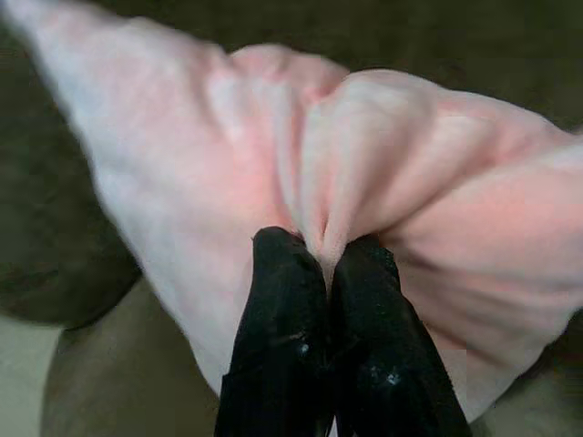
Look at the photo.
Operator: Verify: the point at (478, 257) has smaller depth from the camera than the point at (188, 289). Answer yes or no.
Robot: Yes
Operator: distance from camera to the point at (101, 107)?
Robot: 0.155 meters
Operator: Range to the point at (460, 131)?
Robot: 0.095 meters
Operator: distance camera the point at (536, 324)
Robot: 0.105 meters
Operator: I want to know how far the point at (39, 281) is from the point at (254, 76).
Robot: 0.499 meters
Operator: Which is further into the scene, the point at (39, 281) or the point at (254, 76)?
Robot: The point at (39, 281)
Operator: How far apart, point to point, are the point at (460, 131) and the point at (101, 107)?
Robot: 0.139 meters
